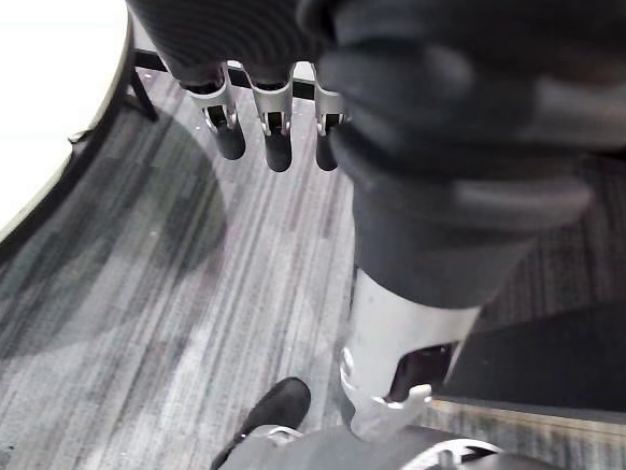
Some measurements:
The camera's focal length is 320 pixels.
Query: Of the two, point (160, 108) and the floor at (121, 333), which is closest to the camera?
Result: The floor at (121, 333)
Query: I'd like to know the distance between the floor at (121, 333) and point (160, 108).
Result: 49.5 cm
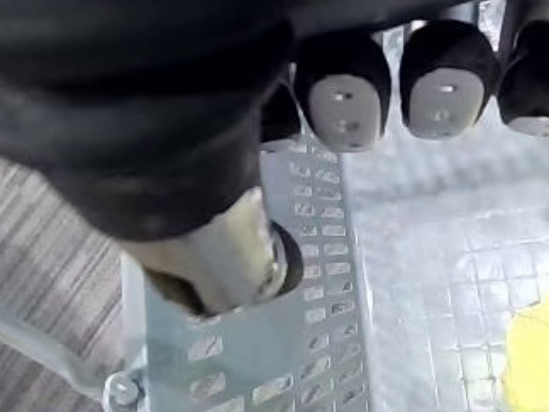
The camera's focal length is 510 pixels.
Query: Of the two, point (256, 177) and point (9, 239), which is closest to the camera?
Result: Point (256, 177)
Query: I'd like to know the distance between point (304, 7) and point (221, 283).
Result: 4.8 cm
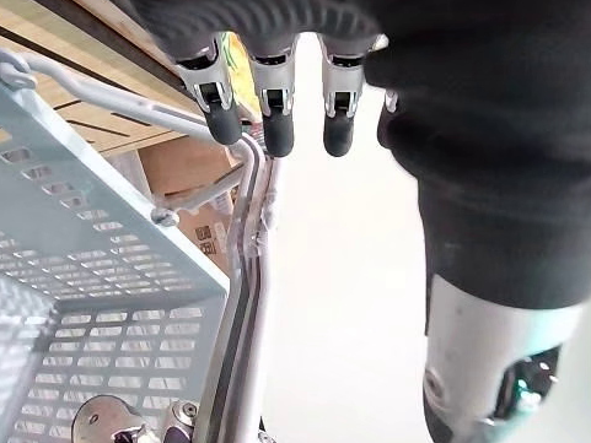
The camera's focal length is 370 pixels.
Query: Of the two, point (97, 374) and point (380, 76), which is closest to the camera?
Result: Point (380, 76)
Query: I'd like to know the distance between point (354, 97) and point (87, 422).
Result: 14.8 cm
